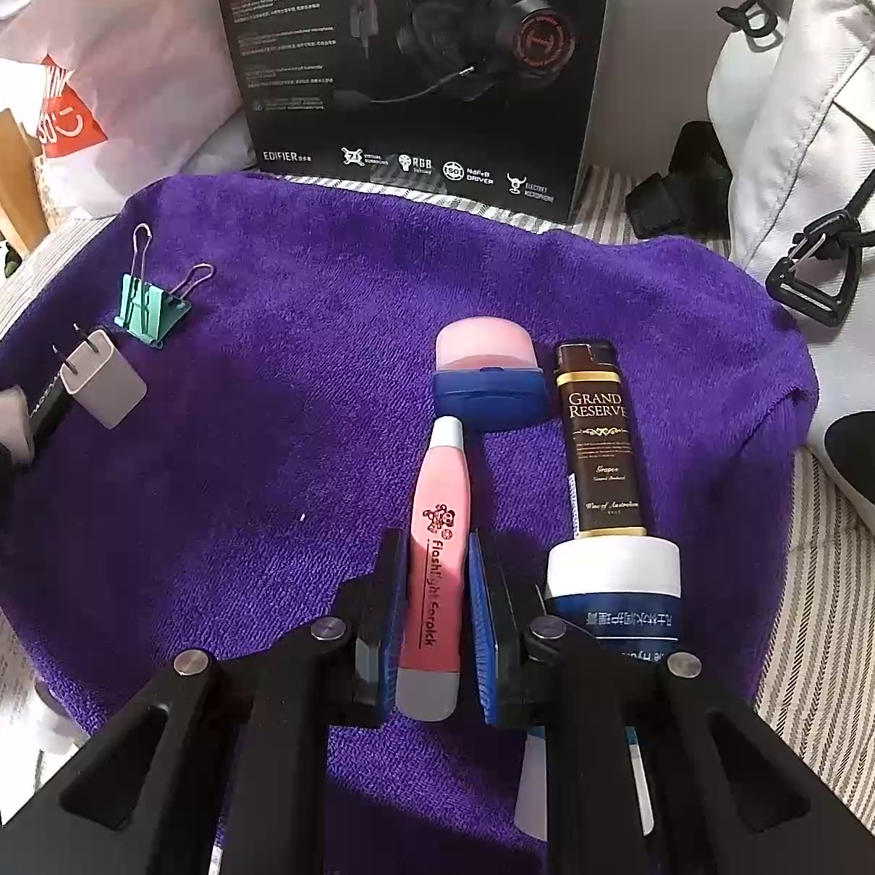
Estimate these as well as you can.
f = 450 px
If a level laser beam moves downward across the image from its top, which of the white-capped blue tube or the brown Grand Reserve lighter does it cross first? Answer in JSON. Answer: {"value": "the brown Grand Reserve lighter"}
In this photo, which way should my eyes move to go from the brown Grand Reserve lighter to the pink flashlight earpick, right or left? Answer in JSON. Answer: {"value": "left"}
If you stood facing the lens, would the brown Grand Reserve lighter be on your right compared to the pink flashlight earpick? Answer in JSON. Answer: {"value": "no"}
